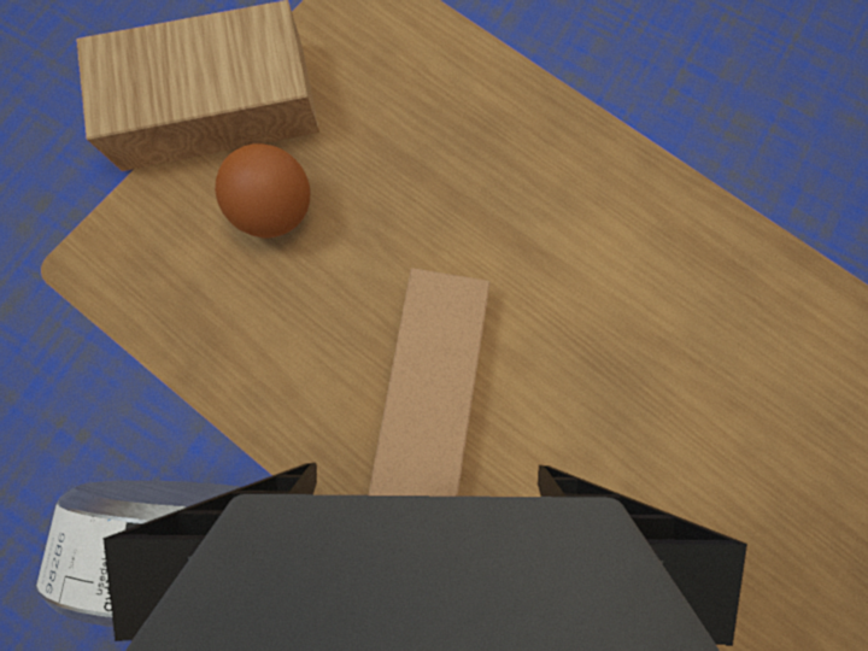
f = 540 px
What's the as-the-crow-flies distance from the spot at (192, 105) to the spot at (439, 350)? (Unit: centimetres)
16.3

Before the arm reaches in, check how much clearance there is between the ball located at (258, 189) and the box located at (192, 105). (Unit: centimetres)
1.8

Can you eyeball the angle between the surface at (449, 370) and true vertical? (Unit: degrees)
90

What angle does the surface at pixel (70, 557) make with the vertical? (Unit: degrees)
64

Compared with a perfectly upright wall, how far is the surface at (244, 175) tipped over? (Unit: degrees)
81

